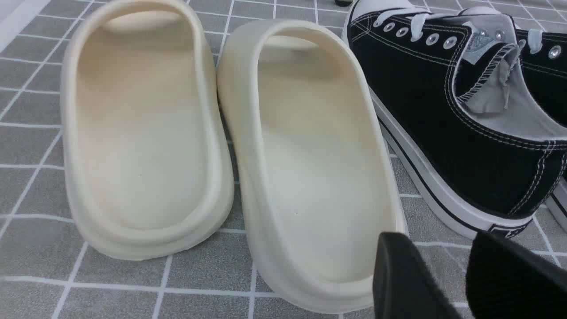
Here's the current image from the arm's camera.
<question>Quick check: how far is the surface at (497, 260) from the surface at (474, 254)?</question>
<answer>Somewhere around 1.1 cm.</answer>
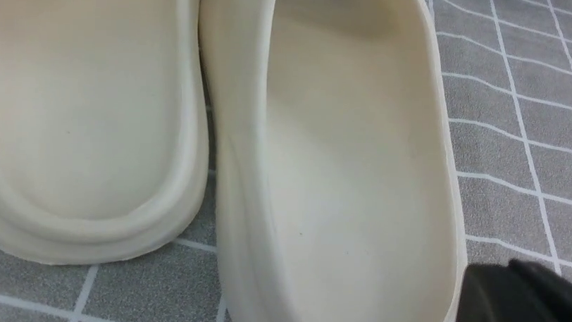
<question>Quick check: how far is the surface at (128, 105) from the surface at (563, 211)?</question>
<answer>Somewhere around 21.1 cm.</answer>
